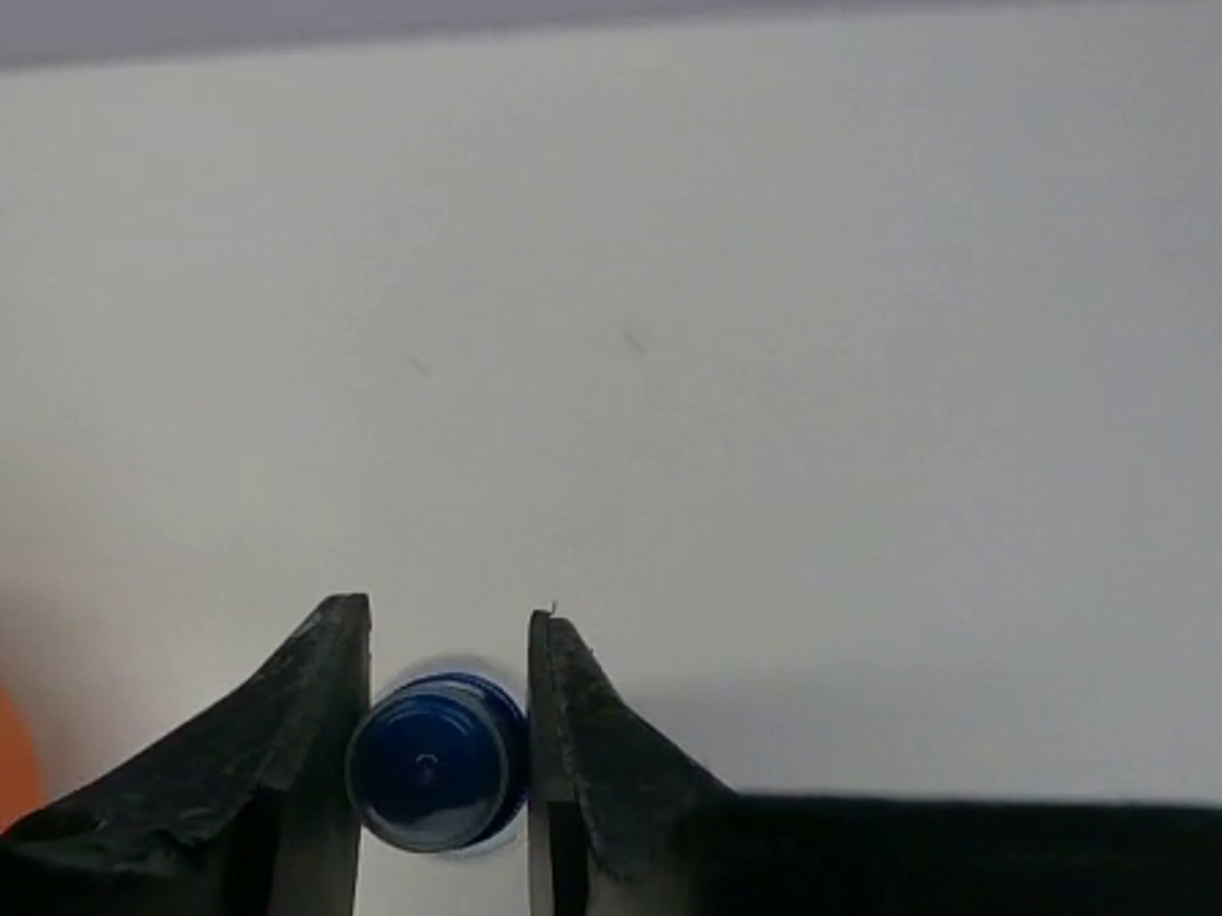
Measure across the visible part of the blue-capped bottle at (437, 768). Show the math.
Real size: about 2.0 cm
Edge pixels: (437, 674), (437, 851)
Apparent size = 851 - 674 = 177 px
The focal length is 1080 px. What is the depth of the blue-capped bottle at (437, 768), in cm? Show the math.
Distance = focal length * real size / apparent size = 1080 * 2.0 / 177 = 12.2 cm
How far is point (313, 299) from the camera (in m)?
0.389
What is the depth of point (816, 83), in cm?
43.6
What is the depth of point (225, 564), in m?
0.357
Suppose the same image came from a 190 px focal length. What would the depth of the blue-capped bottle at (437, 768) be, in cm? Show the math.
Distance = focal length * real size / apparent size = 190 * 2.0 / 177 = 2.1 cm
